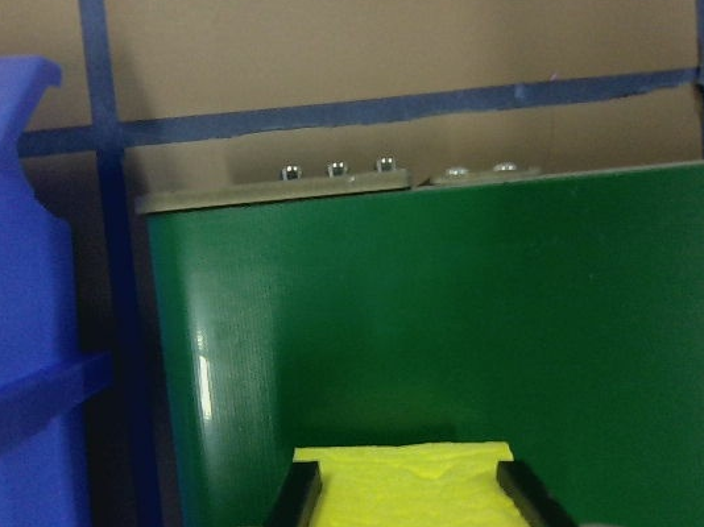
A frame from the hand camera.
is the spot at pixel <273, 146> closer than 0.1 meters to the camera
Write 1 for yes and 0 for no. 0
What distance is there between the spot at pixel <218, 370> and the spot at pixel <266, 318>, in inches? 0.8 inches
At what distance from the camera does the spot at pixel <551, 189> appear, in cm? 17.5 centimeters
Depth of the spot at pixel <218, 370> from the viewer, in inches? 6.9 inches
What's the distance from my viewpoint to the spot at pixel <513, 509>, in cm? 13.4 centimeters
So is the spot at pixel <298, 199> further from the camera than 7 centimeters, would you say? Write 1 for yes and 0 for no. 1
